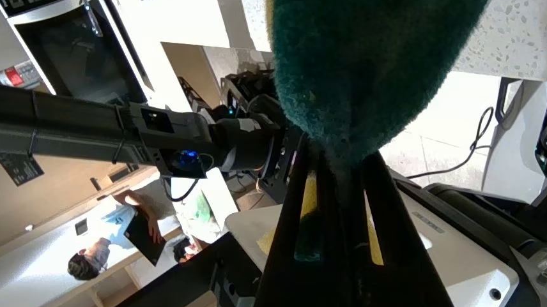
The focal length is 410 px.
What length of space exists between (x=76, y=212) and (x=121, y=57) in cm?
228.1

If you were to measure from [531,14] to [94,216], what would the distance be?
3224 mm

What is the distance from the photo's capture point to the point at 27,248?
308.7 centimetres

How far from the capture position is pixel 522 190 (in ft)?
3.34

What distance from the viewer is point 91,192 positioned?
3296 millimetres

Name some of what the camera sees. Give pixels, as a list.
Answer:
- sponge (362, 39)

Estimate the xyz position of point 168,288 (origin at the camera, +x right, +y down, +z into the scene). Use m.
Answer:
(-0.082, 0.105, 0.324)

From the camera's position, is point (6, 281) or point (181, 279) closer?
point (181, 279)

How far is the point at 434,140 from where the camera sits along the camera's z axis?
1523 millimetres

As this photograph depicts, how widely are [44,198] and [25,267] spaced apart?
1.650ft

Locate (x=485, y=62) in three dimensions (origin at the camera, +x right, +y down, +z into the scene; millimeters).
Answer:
(139, -60, 262)

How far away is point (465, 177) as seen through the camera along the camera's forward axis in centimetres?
122.2

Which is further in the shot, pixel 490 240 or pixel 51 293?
pixel 51 293

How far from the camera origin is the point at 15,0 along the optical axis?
3.797 ft

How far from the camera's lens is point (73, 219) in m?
3.21

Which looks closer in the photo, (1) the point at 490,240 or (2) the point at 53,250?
(1) the point at 490,240

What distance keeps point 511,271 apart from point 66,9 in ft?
4.15

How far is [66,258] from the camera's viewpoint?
3.03 meters
